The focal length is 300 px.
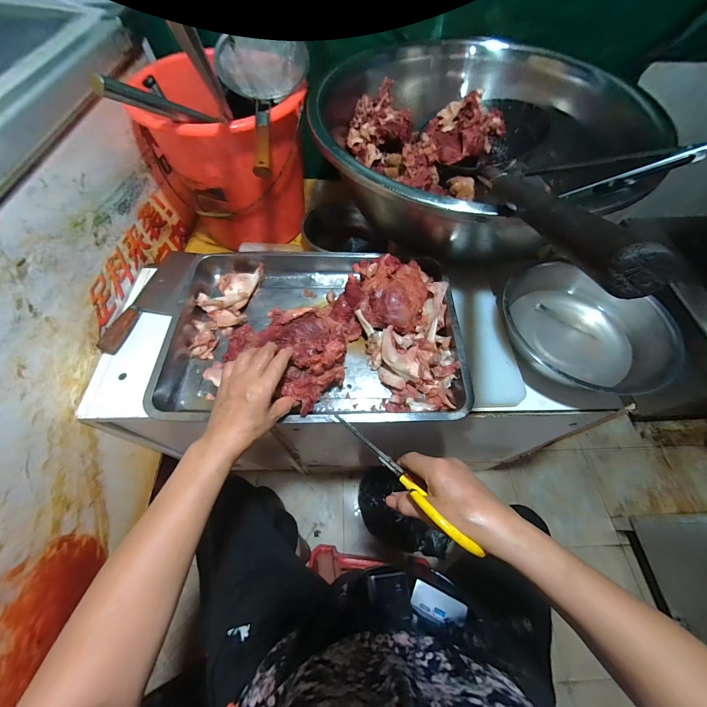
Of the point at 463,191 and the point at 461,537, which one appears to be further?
the point at 463,191

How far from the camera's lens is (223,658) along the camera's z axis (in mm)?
411

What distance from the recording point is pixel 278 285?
62.4 centimetres

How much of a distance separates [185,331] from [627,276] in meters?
0.601

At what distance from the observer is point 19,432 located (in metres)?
0.428

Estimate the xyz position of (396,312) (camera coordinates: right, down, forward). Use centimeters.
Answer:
(7.3, -7.0, 50.8)

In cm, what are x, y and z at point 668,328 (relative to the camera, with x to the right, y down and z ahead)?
(55.1, -4.5, 52.2)

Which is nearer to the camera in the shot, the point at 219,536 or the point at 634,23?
the point at 219,536

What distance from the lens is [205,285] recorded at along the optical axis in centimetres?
59.5

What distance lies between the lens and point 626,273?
0.174 metres

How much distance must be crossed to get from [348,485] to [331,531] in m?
0.152

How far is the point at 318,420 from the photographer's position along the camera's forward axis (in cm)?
43.4

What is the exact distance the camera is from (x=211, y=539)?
522 millimetres

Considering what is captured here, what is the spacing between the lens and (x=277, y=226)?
802 mm

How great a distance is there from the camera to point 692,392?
0.994 meters

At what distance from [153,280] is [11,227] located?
23.9 centimetres

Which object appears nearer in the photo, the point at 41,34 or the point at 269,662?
the point at 269,662

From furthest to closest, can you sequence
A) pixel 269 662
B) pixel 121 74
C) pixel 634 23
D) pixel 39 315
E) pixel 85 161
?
pixel 634 23
pixel 121 74
pixel 85 161
pixel 39 315
pixel 269 662

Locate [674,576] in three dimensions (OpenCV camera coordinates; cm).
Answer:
(95.3, 66.3, 88.5)

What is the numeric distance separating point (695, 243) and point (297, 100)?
1399 mm

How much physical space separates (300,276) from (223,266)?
162 mm

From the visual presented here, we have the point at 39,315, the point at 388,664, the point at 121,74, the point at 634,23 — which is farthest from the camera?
the point at 634,23

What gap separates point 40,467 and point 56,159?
1.657ft
